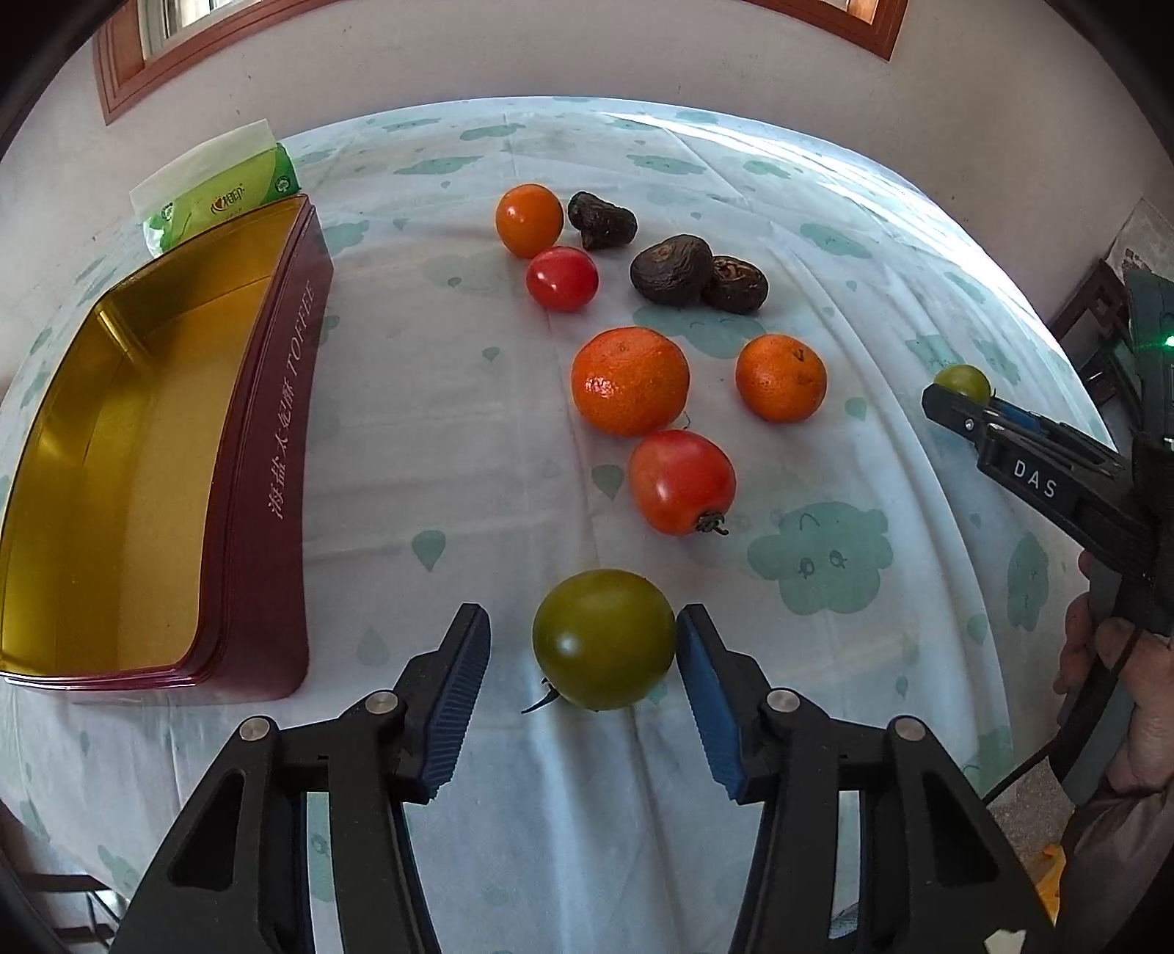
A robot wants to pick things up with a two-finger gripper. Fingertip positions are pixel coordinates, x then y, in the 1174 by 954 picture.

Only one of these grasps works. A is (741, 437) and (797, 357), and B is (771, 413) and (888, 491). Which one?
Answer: A

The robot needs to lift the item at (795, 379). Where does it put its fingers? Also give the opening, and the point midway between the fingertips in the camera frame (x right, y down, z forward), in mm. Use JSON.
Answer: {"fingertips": [[713, 354], [831, 432]], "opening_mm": 60, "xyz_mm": [78, -44, 171]}

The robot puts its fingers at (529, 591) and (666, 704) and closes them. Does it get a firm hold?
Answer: Yes

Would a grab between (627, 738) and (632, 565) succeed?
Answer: Yes

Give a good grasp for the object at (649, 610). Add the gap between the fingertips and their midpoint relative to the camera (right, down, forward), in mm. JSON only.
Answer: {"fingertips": [[512, 590], [682, 705]], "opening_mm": 58, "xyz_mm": [3, 42, 120]}

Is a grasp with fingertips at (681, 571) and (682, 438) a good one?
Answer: Yes

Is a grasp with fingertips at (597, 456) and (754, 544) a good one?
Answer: Yes

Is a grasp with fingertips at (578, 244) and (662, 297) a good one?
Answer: No

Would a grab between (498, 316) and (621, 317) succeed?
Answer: No

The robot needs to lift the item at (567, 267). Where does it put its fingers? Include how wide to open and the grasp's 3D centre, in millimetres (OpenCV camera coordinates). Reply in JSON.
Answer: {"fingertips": [[494, 309], [619, 280]], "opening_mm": 62, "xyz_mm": [-11, -93, 189]}

